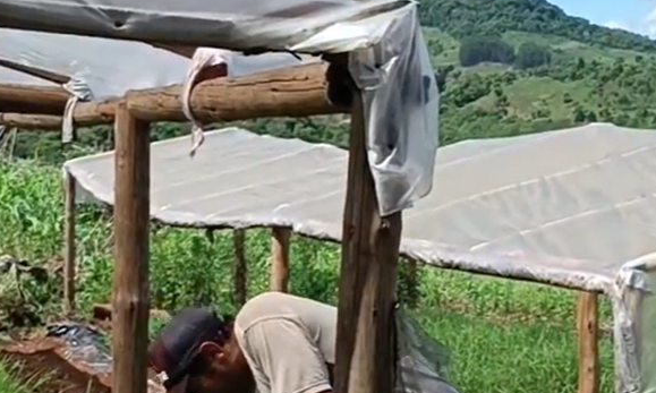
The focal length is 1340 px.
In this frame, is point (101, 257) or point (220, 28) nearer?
point (220, 28)

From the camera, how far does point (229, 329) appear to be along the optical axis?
3404mm

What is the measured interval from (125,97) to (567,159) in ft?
10.6

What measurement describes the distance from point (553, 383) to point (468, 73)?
62.3 ft

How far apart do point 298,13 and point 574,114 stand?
70.7ft

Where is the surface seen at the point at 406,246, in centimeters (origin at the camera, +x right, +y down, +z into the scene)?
(36, 23, 609)

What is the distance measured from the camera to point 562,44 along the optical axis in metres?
31.6

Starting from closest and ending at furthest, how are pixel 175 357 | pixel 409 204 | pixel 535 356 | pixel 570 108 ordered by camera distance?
pixel 409 204
pixel 175 357
pixel 535 356
pixel 570 108

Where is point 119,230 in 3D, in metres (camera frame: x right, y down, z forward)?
(-0.67, 0.11, 4.32)

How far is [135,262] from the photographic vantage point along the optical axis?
431cm

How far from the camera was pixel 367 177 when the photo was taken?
269 centimetres

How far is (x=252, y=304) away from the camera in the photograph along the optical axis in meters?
3.29

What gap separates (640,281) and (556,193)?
79.5 inches

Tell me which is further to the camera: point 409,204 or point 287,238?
point 287,238

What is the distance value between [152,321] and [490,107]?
13.6 metres

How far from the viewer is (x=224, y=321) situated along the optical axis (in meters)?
3.48

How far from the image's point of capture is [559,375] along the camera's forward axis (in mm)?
8550

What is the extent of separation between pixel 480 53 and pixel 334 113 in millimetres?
26204

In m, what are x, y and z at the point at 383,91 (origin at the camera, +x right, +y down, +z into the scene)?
(0.11, -0.20, 2.55)

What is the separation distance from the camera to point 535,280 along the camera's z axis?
5187mm

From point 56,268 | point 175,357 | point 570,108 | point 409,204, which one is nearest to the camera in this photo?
point 409,204

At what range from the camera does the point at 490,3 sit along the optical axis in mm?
32829
